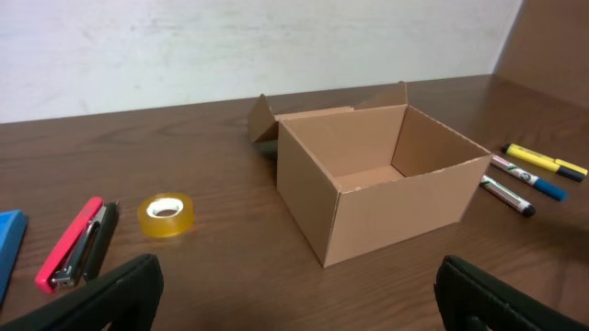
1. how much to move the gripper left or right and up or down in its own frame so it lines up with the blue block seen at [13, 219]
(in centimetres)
Left 27.8 cm, down 10.2 cm.
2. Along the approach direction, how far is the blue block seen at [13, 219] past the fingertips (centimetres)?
Roughly 16.6 cm.
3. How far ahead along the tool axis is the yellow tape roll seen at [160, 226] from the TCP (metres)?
Roughly 0.178 m.
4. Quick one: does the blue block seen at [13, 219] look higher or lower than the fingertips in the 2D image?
Higher.
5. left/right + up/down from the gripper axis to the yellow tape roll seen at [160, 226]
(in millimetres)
Left 141 mm, down 120 mm.
